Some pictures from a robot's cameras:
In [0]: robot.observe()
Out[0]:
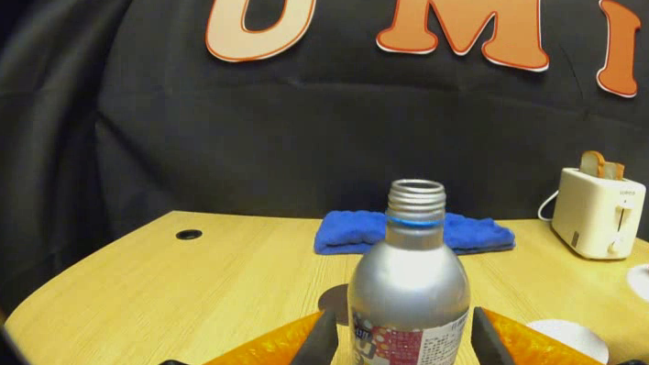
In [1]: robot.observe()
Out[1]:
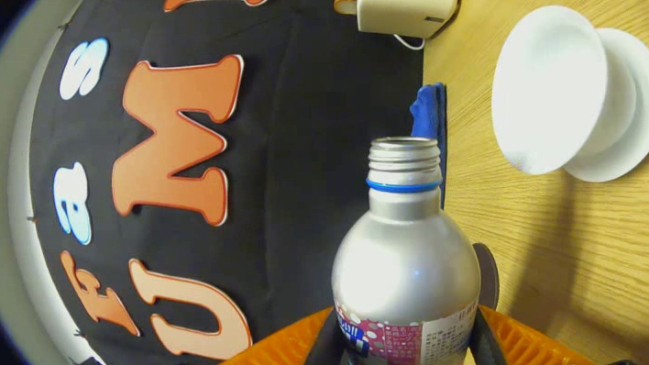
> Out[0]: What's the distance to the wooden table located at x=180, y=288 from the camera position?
Depth: 32.9 centimeters.
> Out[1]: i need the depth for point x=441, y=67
Its depth is about 42.8 centimeters.
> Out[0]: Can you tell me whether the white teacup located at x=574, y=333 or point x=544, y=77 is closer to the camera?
Closer: the white teacup located at x=574, y=333
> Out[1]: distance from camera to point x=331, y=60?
Close to 56.9 centimeters.
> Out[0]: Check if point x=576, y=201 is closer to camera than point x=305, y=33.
Yes
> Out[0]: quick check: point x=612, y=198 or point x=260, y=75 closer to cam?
I'd say point x=612, y=198.
